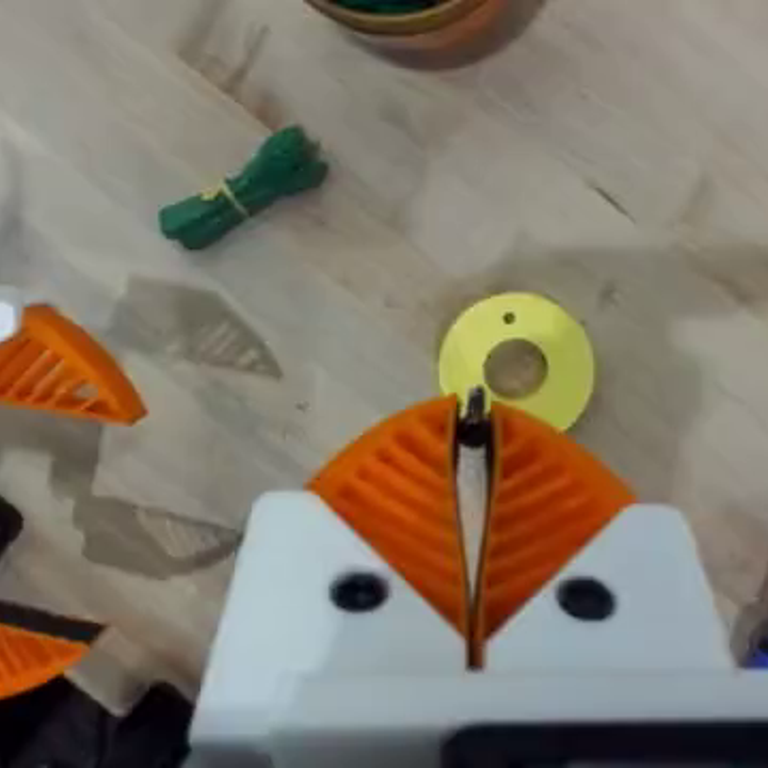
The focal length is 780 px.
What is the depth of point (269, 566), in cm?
14.3
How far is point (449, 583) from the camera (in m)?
0.145
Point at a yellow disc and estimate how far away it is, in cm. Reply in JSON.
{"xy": [517, 318], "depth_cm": 44.2}
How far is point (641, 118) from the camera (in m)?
0.438
